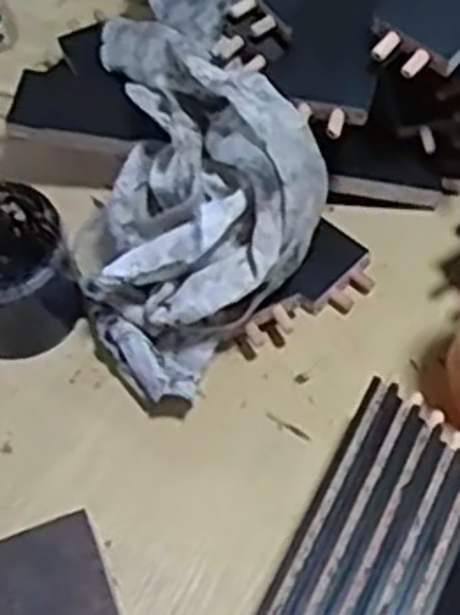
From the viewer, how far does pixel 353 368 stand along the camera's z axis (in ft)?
1.95

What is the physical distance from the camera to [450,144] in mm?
644

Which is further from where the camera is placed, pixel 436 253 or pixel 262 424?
pixel 436 253

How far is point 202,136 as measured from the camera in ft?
1.98

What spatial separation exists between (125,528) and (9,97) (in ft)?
0.91

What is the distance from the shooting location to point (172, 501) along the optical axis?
55.6 cm

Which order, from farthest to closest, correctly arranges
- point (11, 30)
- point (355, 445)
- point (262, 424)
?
point (11, 30), point (262, 424), point (355, 445)

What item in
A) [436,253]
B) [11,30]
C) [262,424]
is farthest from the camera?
[11,30]

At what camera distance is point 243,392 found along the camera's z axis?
23.16 inches

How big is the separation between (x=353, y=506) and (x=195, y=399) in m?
0.13

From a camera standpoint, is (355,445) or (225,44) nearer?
(355,445)

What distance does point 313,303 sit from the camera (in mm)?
608

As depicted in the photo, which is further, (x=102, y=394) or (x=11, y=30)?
(x=11, y=30)

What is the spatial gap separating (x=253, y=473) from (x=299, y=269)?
4.84 inches

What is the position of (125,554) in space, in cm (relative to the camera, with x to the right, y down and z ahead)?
(-5.6, 13.5, 53.9)

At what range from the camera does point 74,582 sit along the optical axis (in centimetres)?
50.9

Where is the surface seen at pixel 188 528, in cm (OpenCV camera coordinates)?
(-2.2, 12.3, 54.7)

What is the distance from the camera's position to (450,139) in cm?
64.0

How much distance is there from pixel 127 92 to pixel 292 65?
110mm

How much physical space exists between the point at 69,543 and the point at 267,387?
14.9 cm

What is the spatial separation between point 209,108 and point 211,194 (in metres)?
0.10

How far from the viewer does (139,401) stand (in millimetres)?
587

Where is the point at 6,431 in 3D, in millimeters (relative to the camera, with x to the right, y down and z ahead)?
(-127, 71, 576)
